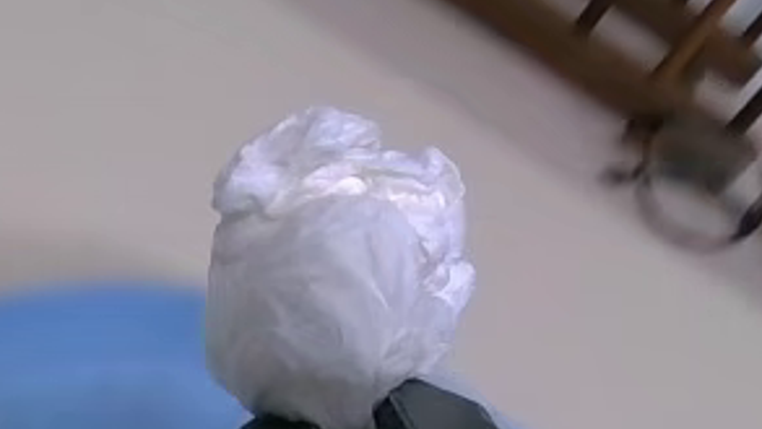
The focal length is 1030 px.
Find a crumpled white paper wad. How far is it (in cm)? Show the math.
Location: (339, 269)
Endpoints: (214, 231), (460, 317)
Apparent span = sqrt((460 - 214)**2 + (317 - 231)**2) = 261 px
Real span ~ 2.5 cm
Depth = focal length * real span / apparent span = 1030 * 2.5 / 261 = 9.9 cm
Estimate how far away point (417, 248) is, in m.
0.094
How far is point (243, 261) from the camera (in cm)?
9.5
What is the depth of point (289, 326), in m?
0.091
